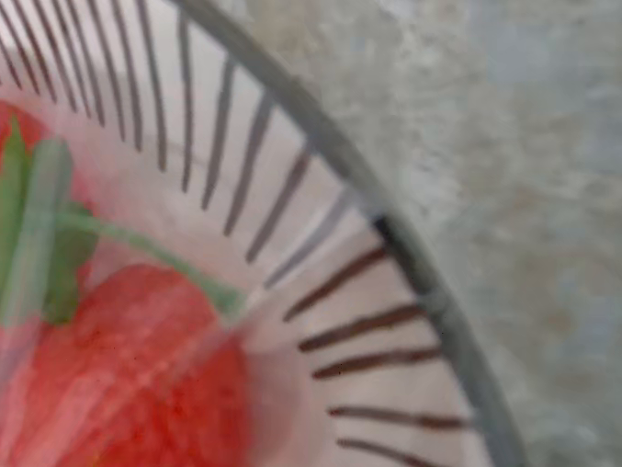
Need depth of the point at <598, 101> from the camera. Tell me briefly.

From the lens, the point at <598, 101> is about 10.3 centimetres away.

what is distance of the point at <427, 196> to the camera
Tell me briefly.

In this image, the depth of the point at <427, 196> is roughly 10.9 centimetres.

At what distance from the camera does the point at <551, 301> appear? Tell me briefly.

The point at <551, 301> appears at a camera distance of 10.6 centimetres.

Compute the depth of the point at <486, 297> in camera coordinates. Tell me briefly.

The point at <486, 297> has a depth from the camera of 10.8 centimetres.

